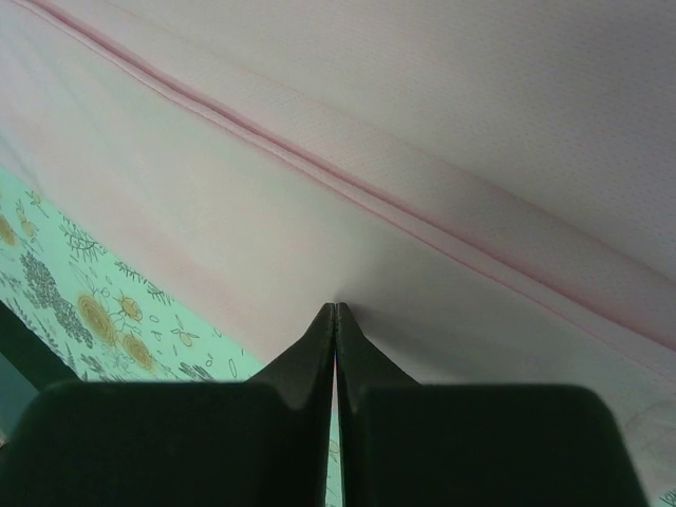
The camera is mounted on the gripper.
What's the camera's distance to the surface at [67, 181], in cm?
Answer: Around 22.1 cm.
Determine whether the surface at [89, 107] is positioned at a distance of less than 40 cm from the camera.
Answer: Yes.
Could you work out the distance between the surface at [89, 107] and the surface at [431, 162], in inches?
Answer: Around 6.2 in.
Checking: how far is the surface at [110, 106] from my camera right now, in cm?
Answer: Around 17.5 cm.
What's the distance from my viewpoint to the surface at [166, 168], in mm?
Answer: Around 172 mm.
